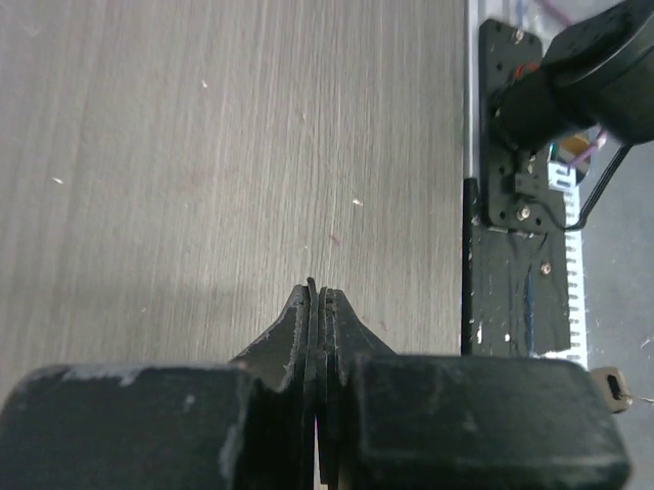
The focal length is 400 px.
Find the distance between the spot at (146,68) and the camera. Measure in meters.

0.264

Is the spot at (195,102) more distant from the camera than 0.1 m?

Yes.

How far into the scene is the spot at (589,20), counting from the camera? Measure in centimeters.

26.7

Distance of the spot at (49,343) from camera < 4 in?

No.

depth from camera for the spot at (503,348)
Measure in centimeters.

33.0

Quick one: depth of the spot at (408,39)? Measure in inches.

13.6

